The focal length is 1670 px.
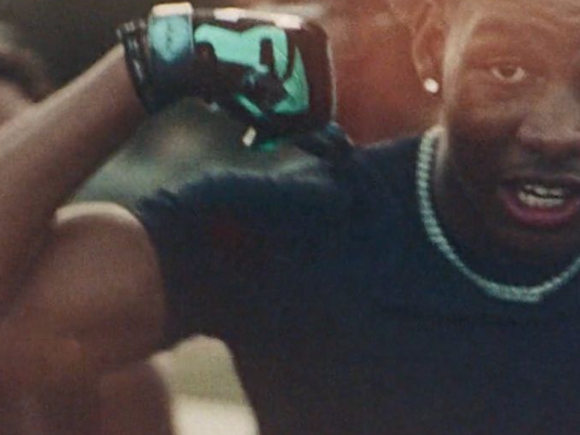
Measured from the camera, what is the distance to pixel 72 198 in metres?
1.81

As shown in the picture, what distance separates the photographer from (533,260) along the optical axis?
5.98 ft

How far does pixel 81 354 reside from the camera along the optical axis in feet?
5.69

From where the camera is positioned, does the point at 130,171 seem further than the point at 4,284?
Yes

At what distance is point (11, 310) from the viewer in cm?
173

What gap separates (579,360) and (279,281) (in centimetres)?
34

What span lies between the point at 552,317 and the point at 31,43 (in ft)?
3.70

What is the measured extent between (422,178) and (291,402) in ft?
0.94

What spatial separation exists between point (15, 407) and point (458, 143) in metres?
0.59

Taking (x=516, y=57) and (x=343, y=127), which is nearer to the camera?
(x=516, y=57)

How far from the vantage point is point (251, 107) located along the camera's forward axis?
5.55 ft

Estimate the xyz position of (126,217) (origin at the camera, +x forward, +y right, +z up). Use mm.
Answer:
(1747, -171, 0)

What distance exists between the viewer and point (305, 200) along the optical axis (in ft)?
5.93

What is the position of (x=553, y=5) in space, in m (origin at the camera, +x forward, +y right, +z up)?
(1.74, 0.28, 0.22)

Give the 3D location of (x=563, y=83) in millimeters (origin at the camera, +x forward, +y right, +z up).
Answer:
(1747, 286, 141)

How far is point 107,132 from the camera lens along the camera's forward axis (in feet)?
5.64

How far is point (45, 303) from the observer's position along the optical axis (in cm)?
172

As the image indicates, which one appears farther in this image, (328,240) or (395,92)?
(395,92)

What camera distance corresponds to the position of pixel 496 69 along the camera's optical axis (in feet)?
5.76

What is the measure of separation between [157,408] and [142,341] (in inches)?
35.8

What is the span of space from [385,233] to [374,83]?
380 millimetres
